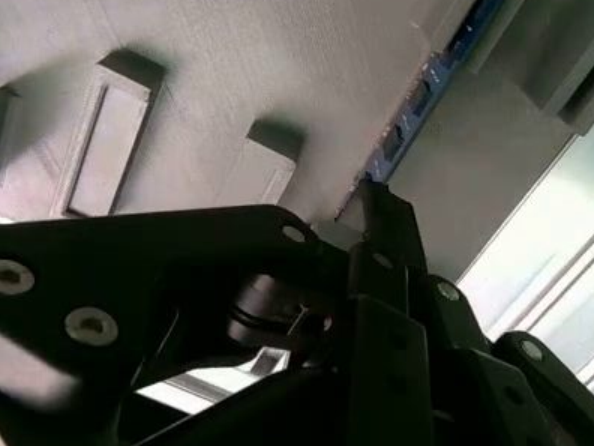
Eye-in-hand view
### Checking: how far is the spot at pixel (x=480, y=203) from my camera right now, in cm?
19.9 centimetres

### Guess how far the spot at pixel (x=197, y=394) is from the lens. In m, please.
0.262 metres

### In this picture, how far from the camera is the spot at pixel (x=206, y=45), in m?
0.181 metres

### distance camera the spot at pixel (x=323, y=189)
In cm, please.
20.0 centimetres

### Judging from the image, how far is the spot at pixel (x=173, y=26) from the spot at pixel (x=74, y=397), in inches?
5.2 inches

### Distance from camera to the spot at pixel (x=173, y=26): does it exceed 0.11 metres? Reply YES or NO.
YES

